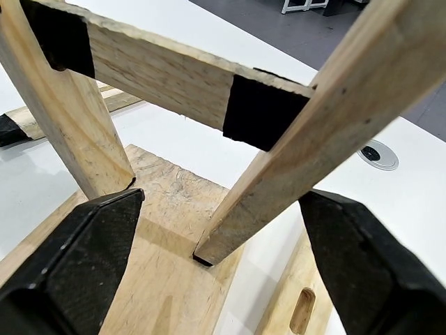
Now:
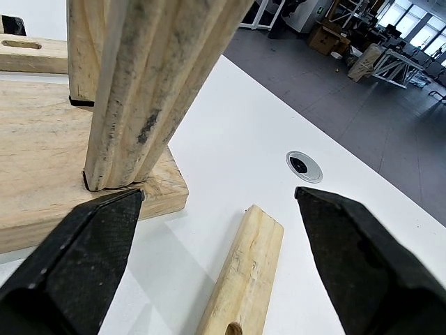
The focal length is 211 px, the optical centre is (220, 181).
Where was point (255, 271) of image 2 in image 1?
hidden
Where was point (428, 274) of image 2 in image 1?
on the gripper
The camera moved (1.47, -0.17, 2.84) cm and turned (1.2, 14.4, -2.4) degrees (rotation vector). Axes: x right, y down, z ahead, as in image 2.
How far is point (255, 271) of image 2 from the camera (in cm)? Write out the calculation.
Match in image 1: hidden, so can't triangulate
Estimated depth ~ 15.7 cm
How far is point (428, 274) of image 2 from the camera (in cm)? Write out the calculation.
Match in image 1: it moves with the camera, so can't triangulate
Estimated depth ~ 5.1 cm
